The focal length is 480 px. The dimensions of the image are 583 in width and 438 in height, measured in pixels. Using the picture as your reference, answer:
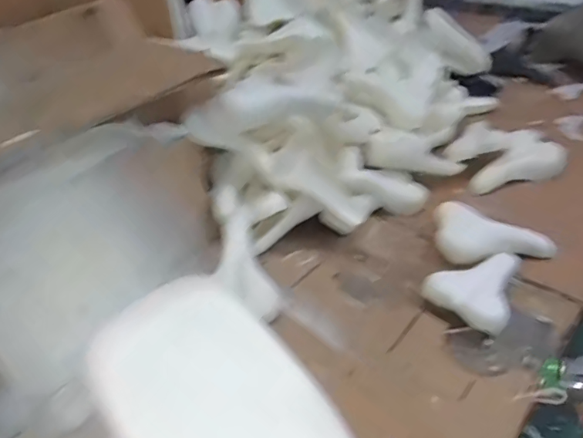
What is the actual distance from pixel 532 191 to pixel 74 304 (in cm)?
111.6

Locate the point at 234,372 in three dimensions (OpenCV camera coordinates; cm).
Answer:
(-5.6, 15.0, 46.7)

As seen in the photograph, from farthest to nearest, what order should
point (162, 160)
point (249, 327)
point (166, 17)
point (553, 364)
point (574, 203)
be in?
1. point (166, 17)
2. point (574, 203)
3. point (162, 160)
4. point (249, 327)
5. point (553, 364)

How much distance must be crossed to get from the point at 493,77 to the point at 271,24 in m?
0.740

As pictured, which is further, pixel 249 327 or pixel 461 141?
pixel 461 141

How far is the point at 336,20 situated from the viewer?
1.467m

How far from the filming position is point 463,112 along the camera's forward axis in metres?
1.536

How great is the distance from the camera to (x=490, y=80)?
1.558m

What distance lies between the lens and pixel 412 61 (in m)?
1.388

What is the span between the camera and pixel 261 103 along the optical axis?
103.3 cm

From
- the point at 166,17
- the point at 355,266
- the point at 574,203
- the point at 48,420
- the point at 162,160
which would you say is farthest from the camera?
the point at 166,17

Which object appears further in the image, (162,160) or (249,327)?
(162,160)

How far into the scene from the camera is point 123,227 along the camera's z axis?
0.941 m

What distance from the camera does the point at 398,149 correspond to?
1.224m

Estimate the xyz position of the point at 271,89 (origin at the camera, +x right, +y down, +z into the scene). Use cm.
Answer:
(-4.2, -27.5, 101.3)

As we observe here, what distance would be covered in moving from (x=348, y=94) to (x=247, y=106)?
397 mm

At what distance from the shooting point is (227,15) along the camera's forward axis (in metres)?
1.413

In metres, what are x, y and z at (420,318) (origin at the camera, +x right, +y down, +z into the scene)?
(0.246, 0.189, 0.912)

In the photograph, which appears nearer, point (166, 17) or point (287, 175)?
point (287, 175)

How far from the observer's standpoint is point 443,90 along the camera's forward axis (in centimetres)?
143.2

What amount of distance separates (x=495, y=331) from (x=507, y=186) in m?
0.515

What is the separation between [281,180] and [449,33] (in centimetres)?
82.4

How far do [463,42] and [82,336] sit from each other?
1344 millimetres
